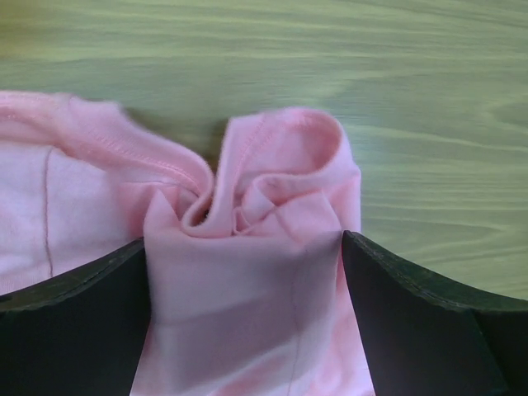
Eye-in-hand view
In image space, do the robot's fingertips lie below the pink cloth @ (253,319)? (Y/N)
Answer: N
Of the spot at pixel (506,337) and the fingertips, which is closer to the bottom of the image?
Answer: the spot at pixel (506,337)
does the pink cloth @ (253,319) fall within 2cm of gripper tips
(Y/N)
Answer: N
